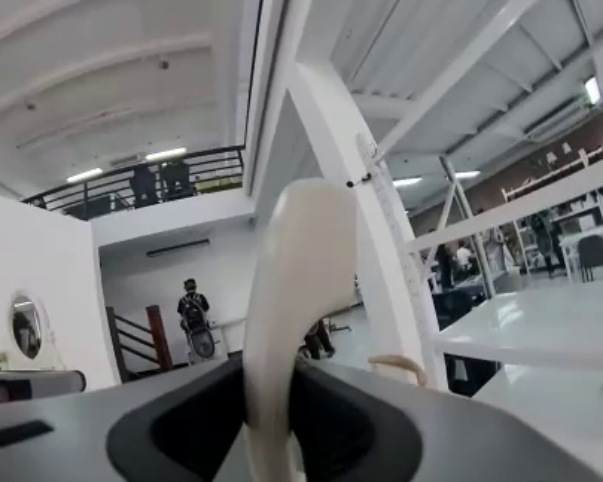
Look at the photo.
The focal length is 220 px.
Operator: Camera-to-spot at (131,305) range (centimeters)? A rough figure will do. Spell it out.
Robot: three hundred forty-seven centimetres
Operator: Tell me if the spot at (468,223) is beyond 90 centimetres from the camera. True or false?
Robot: false
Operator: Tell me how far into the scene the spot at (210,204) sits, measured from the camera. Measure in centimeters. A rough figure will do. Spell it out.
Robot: three hundred thirty-three centimetres
